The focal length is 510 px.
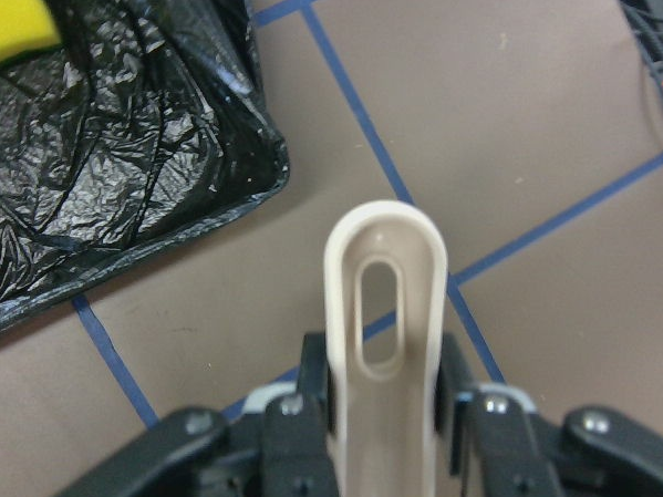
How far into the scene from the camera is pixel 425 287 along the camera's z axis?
145 mm

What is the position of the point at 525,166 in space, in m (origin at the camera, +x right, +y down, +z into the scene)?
(0.154, -0.065, 0.403)

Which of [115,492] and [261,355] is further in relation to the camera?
[261,355]

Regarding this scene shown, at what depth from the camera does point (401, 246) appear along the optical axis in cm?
15.3

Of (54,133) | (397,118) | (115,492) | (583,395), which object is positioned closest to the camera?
(115,492)

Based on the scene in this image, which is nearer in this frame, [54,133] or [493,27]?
[54,133]

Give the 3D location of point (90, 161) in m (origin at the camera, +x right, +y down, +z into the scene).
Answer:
(-0.161, -0.058, 0.343)

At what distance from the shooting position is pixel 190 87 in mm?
345

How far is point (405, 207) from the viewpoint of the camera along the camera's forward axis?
140 mm

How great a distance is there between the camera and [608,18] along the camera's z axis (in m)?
0.42

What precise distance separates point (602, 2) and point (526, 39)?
0.08 meters

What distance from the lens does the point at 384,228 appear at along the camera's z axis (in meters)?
0.15

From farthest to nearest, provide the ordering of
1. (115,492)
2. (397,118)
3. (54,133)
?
(397,118) > (54,133) > (115,492)

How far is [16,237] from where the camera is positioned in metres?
0.34

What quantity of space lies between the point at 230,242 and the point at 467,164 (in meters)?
0.19

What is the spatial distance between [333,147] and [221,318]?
14.6 cm

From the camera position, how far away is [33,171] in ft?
1.11

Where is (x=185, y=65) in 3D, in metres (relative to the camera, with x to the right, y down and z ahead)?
(-0.098, -0.122, 0.343)

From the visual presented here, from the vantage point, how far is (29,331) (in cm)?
33.7

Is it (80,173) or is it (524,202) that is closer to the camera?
(80,173)

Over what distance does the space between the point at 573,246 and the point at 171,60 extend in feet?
1.10

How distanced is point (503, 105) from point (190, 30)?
23.8cm

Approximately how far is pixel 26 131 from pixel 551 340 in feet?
1.35
